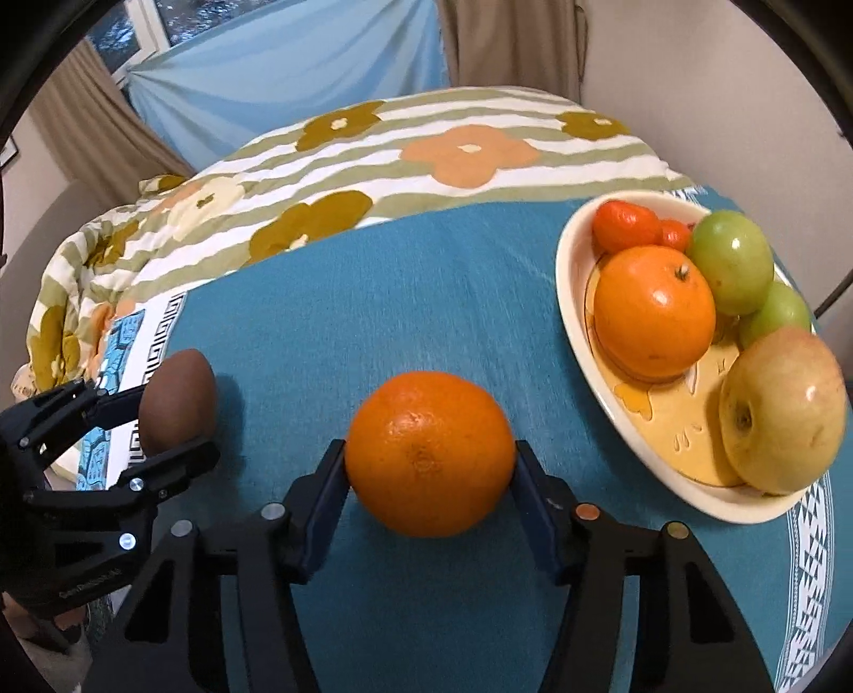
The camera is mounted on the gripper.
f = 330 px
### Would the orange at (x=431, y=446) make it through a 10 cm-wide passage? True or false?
true

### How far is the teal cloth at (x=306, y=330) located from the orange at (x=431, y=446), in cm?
It comes to 12.0 cm.

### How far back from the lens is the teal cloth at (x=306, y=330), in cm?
17.9 cm.

